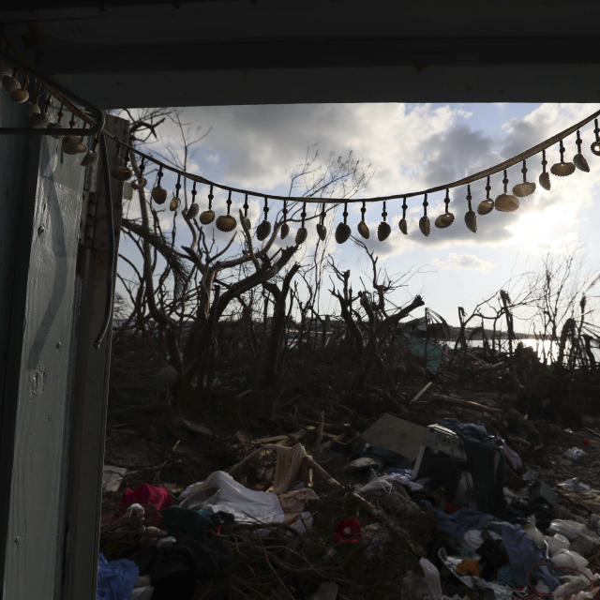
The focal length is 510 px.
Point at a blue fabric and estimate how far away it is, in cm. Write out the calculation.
Location: (511, 543)
Opposite edges: (435, 509), (559, 582)
Apparent span = √((559 − 435)² + (582 − 509)²) = 144 px
Real span ≈ 65.2 cm
Depth = focal length × real span ÷ apparent span = 510 × 65.2 ÷ 144 = 230.9 cm
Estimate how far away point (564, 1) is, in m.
0.889
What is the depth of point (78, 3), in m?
0.921
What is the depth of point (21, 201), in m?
0.992
